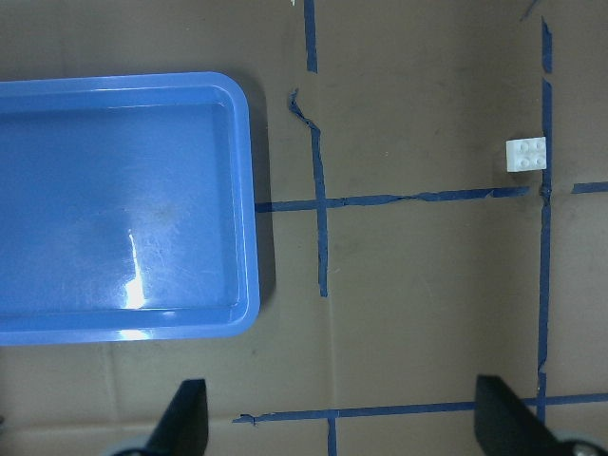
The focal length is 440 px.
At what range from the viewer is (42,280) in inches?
18.77

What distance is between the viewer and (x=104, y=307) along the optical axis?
48.2 cm

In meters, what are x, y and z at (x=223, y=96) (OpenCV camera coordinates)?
(-0.085, -0.127, 0.433)

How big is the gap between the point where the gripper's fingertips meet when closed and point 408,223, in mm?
327

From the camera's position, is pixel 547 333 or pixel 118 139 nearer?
pixel 118 139

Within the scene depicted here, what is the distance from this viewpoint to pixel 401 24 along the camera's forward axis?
43.8 centimetres

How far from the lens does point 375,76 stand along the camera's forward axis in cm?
44.6

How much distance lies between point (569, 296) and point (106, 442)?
1.797ft

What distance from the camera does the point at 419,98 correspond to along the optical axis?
0.449 meters

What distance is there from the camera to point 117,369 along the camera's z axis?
49.2cm

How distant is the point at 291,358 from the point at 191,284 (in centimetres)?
13.8

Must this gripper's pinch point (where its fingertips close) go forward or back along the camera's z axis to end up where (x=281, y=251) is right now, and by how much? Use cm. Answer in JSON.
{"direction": "forward", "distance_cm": 31.3}

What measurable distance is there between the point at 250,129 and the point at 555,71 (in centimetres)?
31.7

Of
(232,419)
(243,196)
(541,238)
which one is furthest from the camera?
(232,419)

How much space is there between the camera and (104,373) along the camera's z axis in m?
0.493

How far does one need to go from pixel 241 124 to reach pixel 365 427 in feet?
1.190

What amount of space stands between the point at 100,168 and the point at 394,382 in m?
0.395

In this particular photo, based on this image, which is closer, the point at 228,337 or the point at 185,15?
the point at 185,15

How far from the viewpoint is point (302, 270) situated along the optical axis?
0.475 m

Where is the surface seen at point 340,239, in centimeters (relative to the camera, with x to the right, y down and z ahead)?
(3.3, 1.6, 47.0)

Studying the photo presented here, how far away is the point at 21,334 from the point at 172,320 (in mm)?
156

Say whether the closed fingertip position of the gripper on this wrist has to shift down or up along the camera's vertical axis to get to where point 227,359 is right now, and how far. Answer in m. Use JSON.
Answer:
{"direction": "down", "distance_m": 0.090}

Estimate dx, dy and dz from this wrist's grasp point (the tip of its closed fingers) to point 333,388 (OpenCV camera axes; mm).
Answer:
(16, 124, 336)

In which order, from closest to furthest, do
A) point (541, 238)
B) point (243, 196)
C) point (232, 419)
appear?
1. point (243, 196)
2. point (541, 238)
3. point (232, 419)

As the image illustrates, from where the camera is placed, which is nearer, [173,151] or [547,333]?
[173,151]

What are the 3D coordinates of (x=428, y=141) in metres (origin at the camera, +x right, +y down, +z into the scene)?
(0.123, -0.087, 0.455)

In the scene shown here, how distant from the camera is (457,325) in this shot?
484 mm
